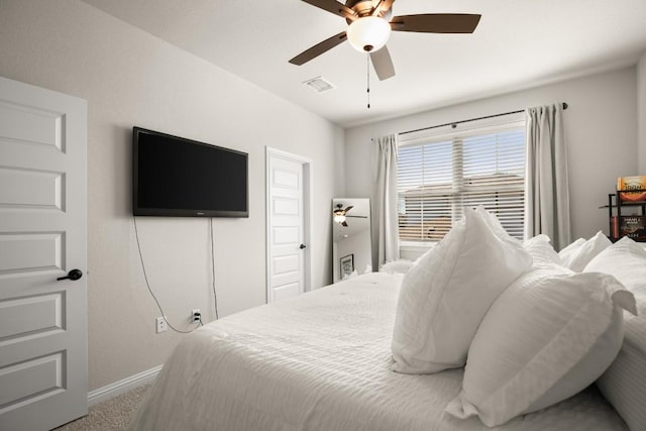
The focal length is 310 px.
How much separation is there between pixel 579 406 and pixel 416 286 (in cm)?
46

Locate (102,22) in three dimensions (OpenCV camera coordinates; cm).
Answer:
(-160, -139, 227)

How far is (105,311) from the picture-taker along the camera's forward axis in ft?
7.34

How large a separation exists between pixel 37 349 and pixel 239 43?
2.59 m

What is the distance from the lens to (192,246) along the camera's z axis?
2816 mm

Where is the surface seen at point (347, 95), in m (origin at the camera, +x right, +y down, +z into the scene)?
(0.30, -1.45, 3.78)

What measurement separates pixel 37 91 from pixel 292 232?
275 centimetres

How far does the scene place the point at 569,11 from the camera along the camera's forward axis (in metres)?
2.30

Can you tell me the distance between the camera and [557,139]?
3385 mm

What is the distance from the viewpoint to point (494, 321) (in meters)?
0.84

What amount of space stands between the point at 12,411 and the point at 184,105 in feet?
7.76

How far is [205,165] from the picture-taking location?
9.50 feet

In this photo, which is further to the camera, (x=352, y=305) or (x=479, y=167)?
(x=479, y=167)

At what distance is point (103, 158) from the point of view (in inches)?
88.7

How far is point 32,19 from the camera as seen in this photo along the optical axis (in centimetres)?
194

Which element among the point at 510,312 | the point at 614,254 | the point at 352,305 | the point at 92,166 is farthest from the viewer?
the point at 92,166

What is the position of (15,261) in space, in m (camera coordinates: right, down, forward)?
(-1.74, 0.26, 1.78)

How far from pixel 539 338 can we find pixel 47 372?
8.23 feet

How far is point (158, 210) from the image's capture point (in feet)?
8.23

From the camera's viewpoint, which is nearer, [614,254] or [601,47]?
[614,254]

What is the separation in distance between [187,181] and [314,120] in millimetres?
2256

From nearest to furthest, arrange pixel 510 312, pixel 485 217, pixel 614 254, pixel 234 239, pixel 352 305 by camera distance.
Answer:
1. pixel 510 312
2. pixel 485 217
3. pixel 614 254
4. pixel 352 305
5. pixel 234 239
